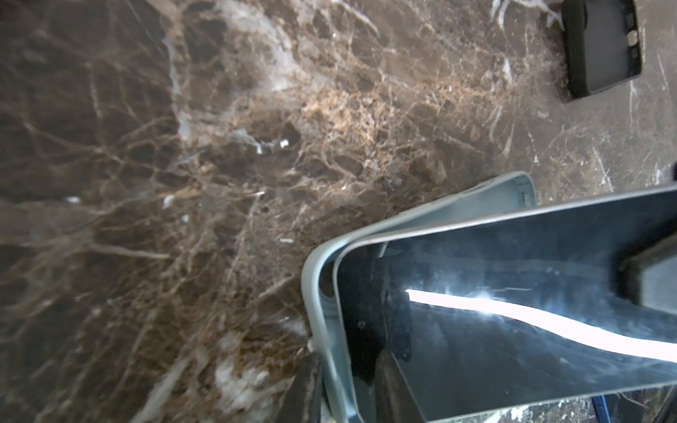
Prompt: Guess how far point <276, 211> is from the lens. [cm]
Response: Approx. 9.4 centimeters

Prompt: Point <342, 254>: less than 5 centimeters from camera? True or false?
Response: False

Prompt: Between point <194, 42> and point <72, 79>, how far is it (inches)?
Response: Approx. 1.3 inches

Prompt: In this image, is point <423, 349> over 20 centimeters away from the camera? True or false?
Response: False

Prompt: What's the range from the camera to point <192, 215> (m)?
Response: Approx. 0.082 meters

